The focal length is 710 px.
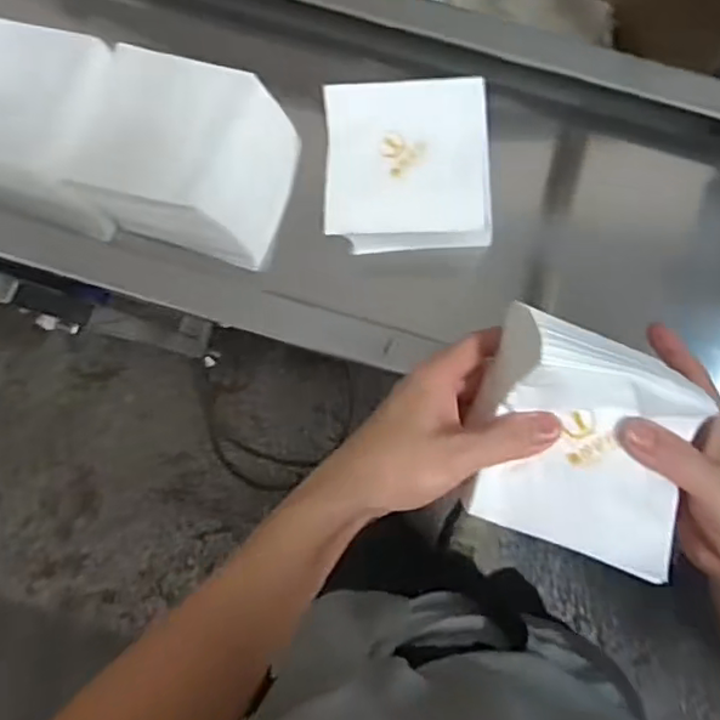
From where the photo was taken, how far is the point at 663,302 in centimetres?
68.5

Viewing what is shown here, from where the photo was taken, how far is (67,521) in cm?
157.0

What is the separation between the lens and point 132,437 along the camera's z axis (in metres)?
1.561

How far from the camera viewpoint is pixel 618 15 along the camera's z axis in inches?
36.71

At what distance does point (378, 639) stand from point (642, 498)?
256mm

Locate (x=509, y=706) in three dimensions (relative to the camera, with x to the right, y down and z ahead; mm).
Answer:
(88, 193, 429)

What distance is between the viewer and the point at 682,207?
0.632 metres

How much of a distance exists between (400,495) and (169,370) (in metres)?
1.229

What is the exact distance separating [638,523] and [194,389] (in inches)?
48.88

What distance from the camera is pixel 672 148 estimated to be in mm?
617

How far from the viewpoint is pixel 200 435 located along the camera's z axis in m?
1.566

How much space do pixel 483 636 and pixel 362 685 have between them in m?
0.155

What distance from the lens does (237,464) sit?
5.147 ft

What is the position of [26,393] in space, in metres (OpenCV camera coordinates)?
(-0.671, 0.054, 1.584)

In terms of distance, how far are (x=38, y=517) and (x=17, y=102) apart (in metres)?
1.187

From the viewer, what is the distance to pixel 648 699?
1438 mm

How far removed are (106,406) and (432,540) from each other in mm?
1034

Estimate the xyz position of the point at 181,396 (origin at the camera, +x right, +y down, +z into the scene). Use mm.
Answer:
(-357, 63, 1550)
